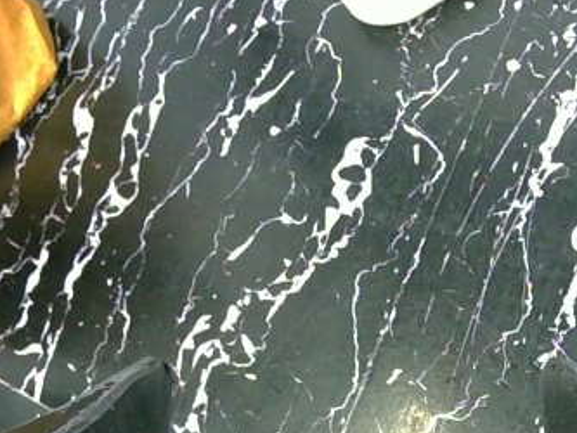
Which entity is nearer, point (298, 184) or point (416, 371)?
point (416, 371)

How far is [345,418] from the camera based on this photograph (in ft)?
1.011

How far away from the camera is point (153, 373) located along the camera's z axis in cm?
14.1

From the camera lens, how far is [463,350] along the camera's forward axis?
29.3 cm

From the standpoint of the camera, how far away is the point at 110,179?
0.451 m

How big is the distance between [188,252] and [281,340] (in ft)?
0.282

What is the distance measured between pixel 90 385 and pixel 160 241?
91mm

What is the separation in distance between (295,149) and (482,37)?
0.116m

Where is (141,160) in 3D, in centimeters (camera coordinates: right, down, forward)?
(-9.1, -3.4, 44.3)

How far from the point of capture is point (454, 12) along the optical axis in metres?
0.370

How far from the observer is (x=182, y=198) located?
1.357 feet

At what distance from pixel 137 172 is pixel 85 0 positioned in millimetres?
174

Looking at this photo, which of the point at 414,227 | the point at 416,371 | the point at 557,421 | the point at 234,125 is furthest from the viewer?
the point at 234,125

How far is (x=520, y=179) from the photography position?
0.313m

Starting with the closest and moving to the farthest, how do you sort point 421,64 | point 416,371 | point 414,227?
point 416,371
point 414,227
point 421,64

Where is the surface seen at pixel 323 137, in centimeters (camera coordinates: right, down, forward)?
(2.0, -4.2, 38.0)

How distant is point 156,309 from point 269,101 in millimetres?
137

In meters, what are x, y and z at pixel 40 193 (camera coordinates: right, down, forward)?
(-0.165, -0.014, 0.479)

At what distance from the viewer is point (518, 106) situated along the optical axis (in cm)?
32.9

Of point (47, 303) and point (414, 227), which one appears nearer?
point (414, 227)

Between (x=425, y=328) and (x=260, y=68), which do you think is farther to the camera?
(x=260, y=68)

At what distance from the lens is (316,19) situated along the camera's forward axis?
41.8 centimetres

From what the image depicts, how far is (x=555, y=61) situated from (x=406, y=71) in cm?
7.8
